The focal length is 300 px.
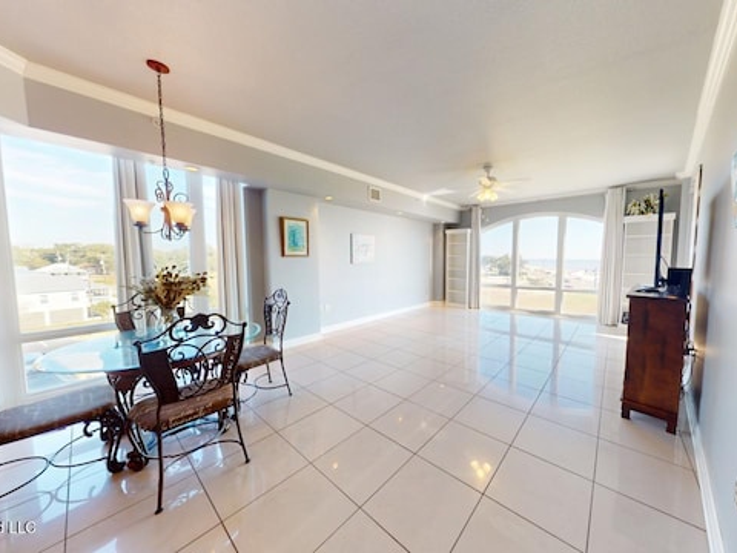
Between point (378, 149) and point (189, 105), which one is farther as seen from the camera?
point (378, 149)

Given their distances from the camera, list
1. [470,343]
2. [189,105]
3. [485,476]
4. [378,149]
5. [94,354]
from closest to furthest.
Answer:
[485,476] → [94,354] → [189,105] → [378,149] → [470,343]

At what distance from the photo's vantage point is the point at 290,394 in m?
3.10

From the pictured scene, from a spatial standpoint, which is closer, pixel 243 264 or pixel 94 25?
pixel 94 25

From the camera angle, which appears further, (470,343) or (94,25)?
(470,343)

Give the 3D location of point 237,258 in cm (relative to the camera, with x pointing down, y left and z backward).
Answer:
(-24, 168, -436)

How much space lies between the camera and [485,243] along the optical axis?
22.2 ft

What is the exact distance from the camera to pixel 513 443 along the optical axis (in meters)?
2.03

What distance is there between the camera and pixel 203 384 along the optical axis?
7.24ft

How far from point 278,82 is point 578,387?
388cm

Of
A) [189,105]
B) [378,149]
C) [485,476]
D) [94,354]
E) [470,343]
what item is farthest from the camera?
[470,343]

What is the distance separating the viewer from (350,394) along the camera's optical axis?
3.00 m

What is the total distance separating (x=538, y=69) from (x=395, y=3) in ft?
3.66

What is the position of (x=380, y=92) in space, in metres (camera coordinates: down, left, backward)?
(-1.47, -0.14, -2.38)

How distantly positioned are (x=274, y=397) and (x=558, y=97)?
3719 mm

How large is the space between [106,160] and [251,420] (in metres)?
2.98

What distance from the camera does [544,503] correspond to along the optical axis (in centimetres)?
153

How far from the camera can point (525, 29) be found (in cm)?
160

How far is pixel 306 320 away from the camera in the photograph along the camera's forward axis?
15.5 ft

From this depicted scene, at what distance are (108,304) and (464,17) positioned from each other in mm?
4143

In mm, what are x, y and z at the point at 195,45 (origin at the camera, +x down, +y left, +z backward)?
(-1456, 1034, -2062)

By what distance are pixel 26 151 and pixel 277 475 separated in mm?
3635

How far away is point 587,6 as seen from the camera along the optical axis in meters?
1.40
